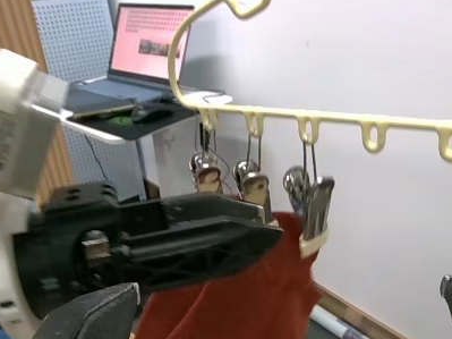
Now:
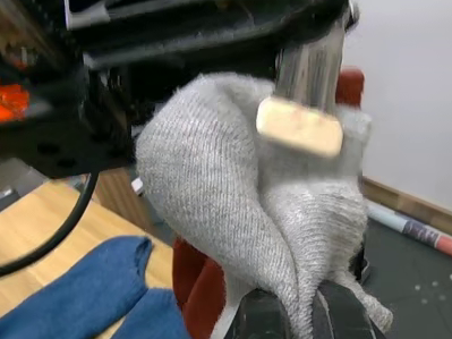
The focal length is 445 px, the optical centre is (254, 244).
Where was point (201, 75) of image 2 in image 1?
moved
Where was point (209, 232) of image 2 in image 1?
moved
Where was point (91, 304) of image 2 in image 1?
out of view
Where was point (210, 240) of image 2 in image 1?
moved
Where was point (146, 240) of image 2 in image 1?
hidden
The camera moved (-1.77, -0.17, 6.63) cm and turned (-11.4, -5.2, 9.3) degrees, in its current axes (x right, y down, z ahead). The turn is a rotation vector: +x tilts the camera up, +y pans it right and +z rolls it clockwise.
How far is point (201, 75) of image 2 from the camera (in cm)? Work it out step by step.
Same point in image 1: it moved, so can't triangulate
Depth by eye ≈ 11.9 cm
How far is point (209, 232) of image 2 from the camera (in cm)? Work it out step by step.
Same point in image 1: it moved, so can't triangulate
Depth by eye ≈ 9.0 cm
